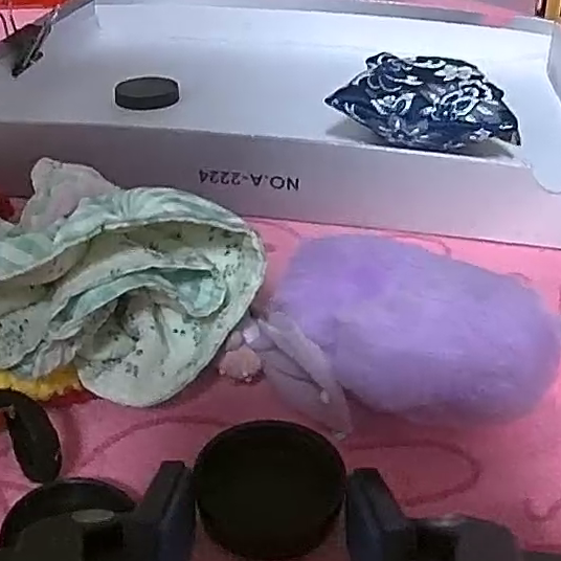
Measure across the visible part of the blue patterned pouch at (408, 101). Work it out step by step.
Real span ≈ 7.7 cm
Edges: (329, 95), (512, 110)
Span in pixels = sqrt((512 - 329)^2 + (110 - 95)^2) = 184 px
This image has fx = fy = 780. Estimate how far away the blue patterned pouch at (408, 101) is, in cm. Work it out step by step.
Depth = focal length * real span / span in pixels = 780 * 7.7 / 184 = 32.6 cm
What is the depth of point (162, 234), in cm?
17.8
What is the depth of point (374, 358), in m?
0.173
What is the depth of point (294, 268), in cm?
19.6
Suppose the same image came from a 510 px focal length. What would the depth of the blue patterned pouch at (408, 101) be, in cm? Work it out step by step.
Depth = focal length * real span / span in pixels = 510 * 7.7 / 184 = 21.3 cm
